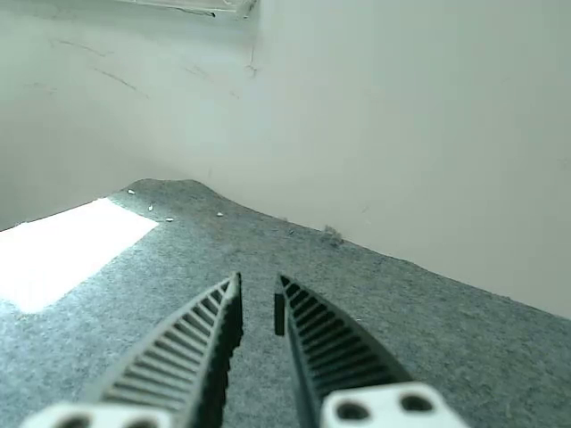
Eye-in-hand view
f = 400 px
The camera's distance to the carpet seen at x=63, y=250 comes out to 406 millimetres.
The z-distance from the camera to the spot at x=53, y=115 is 719 millimetres.
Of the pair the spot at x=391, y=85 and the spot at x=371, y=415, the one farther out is the spot at x=391, y=85.
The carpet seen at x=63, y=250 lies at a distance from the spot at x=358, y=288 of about 300 millimetres.
